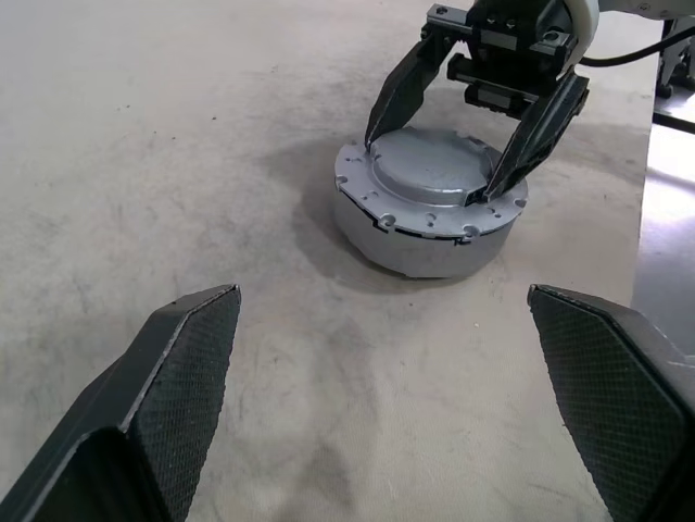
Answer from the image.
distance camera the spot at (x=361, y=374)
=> 17.3cm
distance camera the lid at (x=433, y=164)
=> 19.8cm
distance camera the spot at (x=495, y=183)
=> 18.6cm
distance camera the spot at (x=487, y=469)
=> 15.1cm
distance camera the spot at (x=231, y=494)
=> 14.1cm
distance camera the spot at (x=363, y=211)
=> 18.4cm
